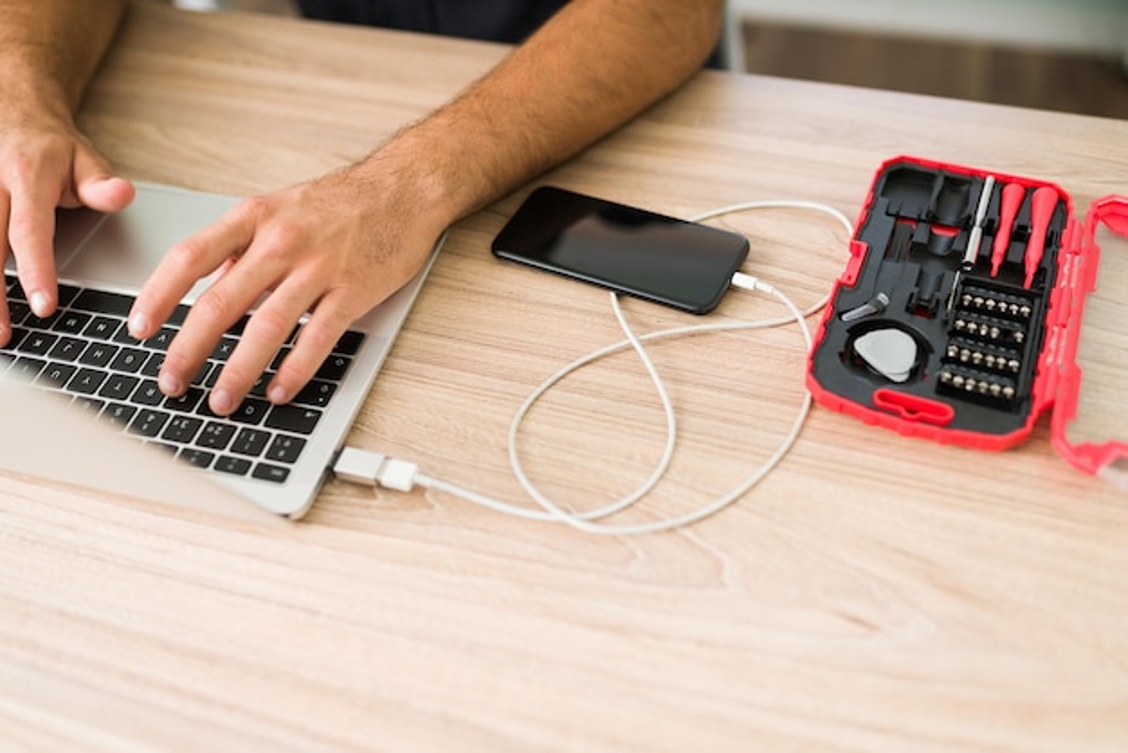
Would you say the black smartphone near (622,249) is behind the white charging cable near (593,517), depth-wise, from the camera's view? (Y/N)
Y

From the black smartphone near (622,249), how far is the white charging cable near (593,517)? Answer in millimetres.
198 millimetres

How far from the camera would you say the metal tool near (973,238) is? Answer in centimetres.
89.7 centimetres

